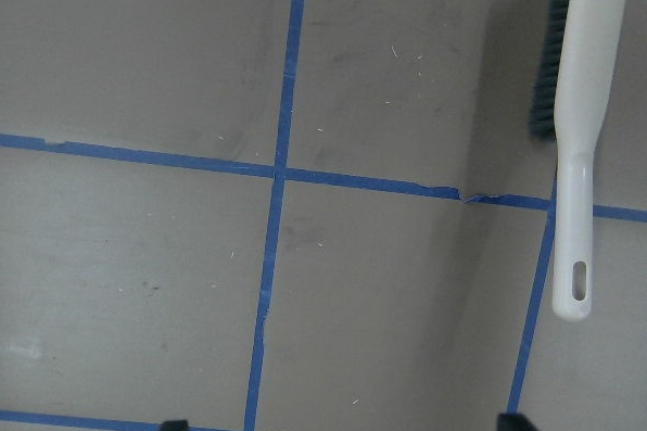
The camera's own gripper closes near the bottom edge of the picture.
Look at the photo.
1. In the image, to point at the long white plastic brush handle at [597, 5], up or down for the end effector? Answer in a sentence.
Aiming the end effector at the long white plastic brush handle at [597, 5] requires, in the camera image, a move up.
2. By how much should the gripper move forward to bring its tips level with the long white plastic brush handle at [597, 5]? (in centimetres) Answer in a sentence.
The along-axis distance from the fingertips to the long white plastic brush handle at [597, 5] works out to 21.2 cm.
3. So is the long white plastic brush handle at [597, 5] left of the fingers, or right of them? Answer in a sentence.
The side of the gripper that the long white plastic brush handle at [597, 5] is on is the right.
